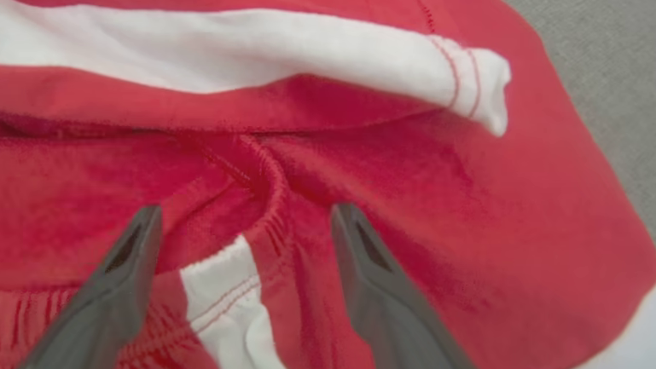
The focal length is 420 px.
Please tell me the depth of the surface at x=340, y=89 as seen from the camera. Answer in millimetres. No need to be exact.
127
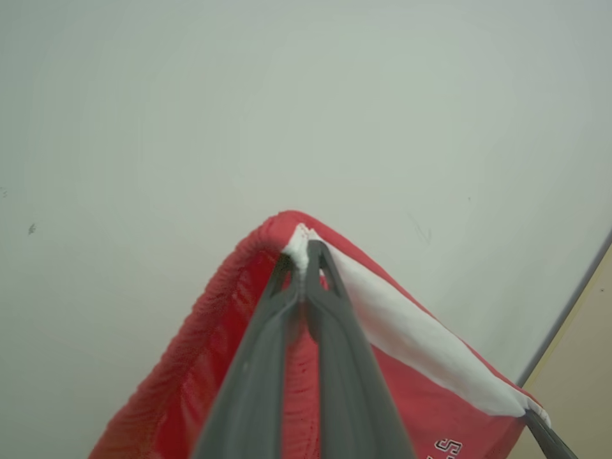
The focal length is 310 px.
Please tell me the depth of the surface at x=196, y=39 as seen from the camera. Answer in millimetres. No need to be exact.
287
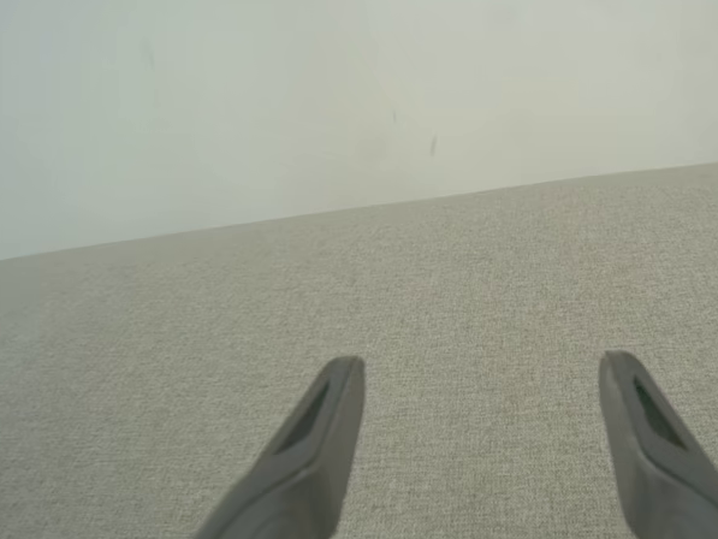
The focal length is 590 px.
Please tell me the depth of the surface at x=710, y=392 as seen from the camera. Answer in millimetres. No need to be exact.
203
